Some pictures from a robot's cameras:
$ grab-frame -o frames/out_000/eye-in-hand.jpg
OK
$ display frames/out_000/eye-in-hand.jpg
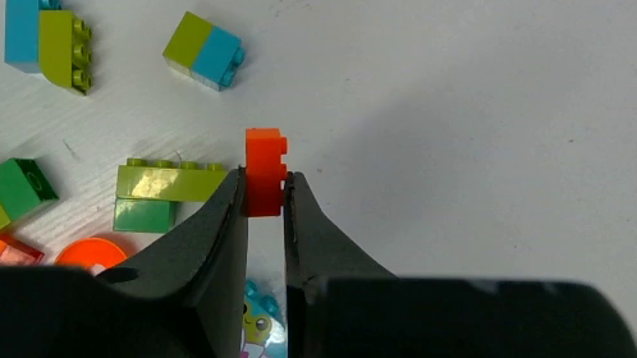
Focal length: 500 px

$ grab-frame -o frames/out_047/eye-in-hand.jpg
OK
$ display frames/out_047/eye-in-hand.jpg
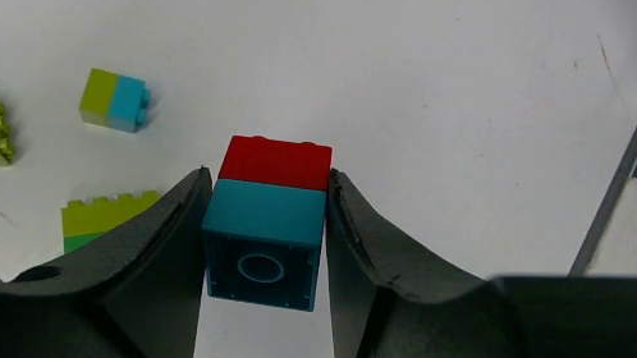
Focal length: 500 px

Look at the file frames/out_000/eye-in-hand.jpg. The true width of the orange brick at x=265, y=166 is 1 centimetre.
